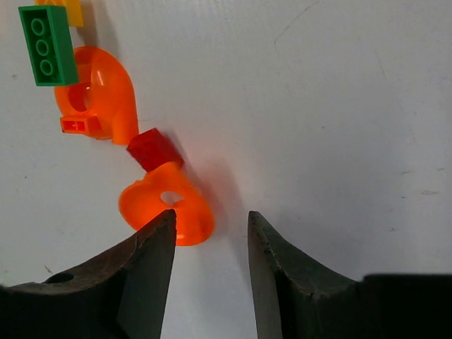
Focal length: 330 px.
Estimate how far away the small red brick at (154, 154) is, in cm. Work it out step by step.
Physical span ≈ 1.9 cm
Endpoints: (142, 166), (170, 140)
Apparent span = √((170 - 142)² + (166 - 140)²) = 38 px
Distance from the camera = focal length · physical span / apparent span = 330 · 1.9 / 38 = 16.5 cm
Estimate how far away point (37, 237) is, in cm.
23.0
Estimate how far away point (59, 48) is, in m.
0.137
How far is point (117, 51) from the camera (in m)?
0.159
